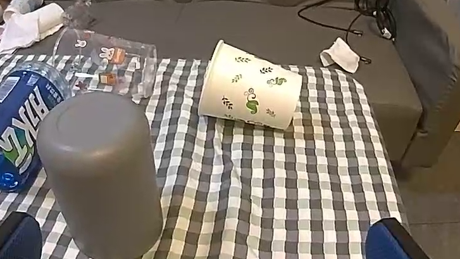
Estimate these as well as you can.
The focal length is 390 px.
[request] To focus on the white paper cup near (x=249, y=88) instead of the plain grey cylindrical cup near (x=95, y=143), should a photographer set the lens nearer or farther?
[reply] farther
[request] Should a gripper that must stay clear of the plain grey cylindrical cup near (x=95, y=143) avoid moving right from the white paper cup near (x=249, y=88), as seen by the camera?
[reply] no
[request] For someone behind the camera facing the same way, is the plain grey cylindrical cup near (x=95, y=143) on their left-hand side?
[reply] yes
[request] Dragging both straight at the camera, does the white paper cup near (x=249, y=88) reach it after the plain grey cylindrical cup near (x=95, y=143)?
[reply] yes
